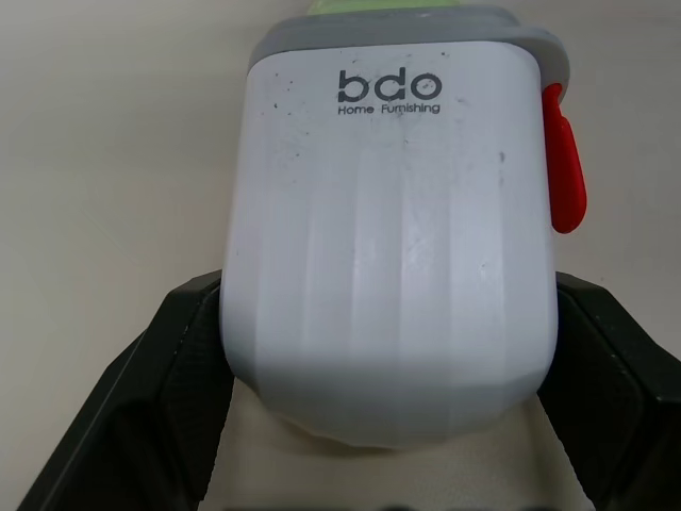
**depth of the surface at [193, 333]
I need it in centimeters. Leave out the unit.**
6.8

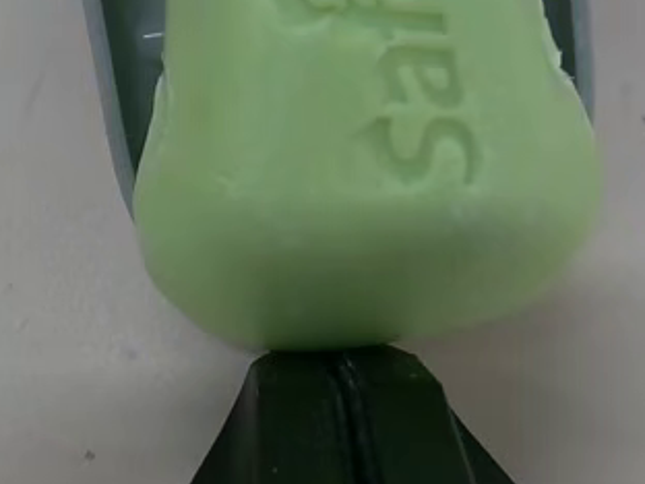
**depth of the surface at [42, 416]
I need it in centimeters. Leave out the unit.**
10.5

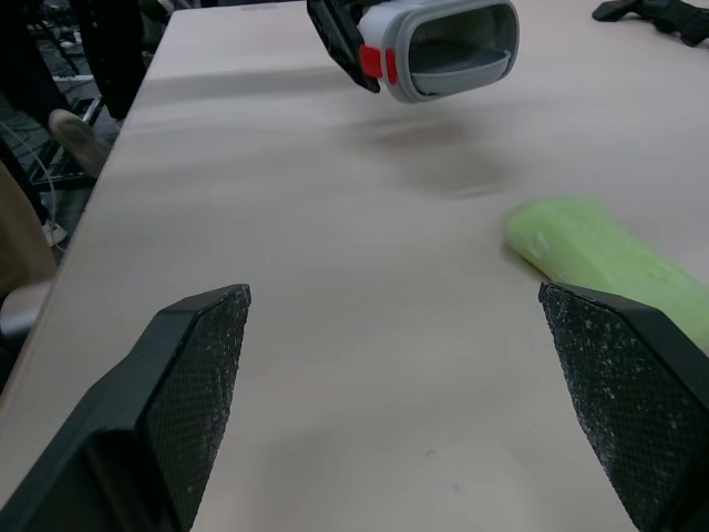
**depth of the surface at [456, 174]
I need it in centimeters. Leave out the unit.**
25.9

